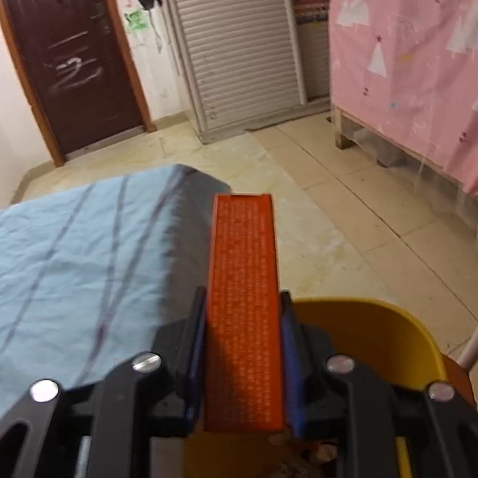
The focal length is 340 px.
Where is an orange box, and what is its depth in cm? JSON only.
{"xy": [244, 309], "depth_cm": 10.1}
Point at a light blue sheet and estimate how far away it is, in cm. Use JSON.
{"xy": [29, 282], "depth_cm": 23.2}
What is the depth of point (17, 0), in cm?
165.7
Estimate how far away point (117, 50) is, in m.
2.173
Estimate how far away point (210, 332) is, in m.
0.097
